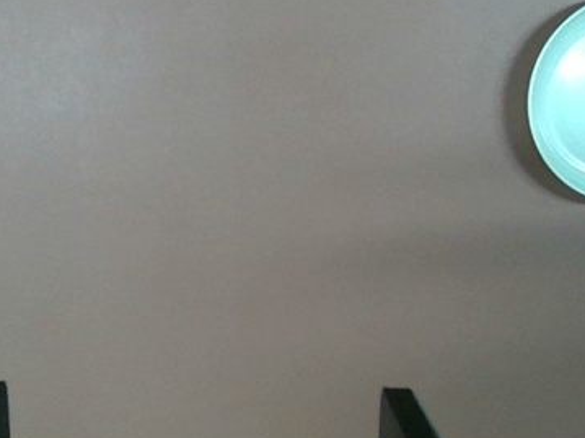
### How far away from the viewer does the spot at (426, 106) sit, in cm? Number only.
62.2

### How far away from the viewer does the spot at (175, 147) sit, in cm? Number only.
61.0

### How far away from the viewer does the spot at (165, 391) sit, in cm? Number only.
65.5

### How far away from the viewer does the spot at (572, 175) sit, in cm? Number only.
62.6

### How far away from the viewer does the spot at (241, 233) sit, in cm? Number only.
63.1

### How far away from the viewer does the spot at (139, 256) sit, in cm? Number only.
62.8

